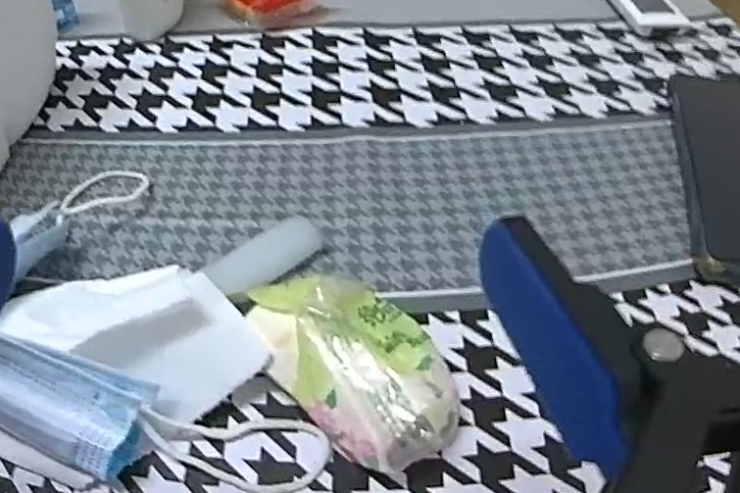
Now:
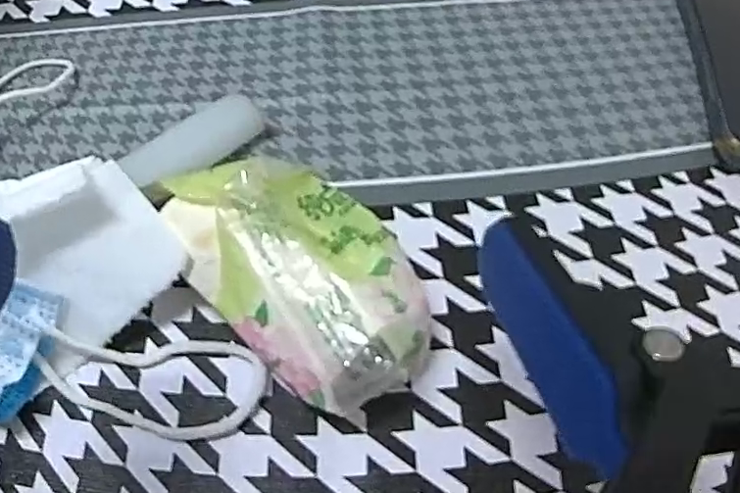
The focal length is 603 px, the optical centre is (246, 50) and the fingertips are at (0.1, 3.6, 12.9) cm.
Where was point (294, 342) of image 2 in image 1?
[356, 420]
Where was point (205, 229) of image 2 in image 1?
[284, 332]
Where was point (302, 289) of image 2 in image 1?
[364, 380]
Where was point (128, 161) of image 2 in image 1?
[210, 270]
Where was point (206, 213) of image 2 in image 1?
[286, 319]
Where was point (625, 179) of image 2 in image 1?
[617, 292]
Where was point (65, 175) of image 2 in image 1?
[166, 285]
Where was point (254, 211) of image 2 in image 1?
[327, 320]
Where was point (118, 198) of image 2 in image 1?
[209, 305]
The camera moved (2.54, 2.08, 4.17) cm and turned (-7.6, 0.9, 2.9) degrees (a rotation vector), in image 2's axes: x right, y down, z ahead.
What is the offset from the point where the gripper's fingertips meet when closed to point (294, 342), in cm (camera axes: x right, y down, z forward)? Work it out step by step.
Same point in image 1: (356, 420)
Lens distortion: too large to triangulate
Depth ≈ 13.3 cm
Right of the camera ≈ 1.2 cm
Down from the camera ≈ 7.0 cm
Offset = (right, down, depth) - fingertips = (1.2, 7.0, 13.3) - (0.1, 3.6, 12.9) = (1.1, 3.4, 0.4) cm
Between the fingers? no
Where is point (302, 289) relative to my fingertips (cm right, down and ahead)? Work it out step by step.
Same point in image 1: (364, 380)
Lens distortion: too large to triangulate
Depth ≈ 13.8 cm
Right of the camera ≈ 1.4 cm
Down from the camera ≈ 5.8 cm
Offset = (right, down, depth) - fingertips = (1.4, 5.8, 13.8) - (0.1, 3.6, 12.9) = (1.3, 2.2, 0.9) cm
Between the fingers? no
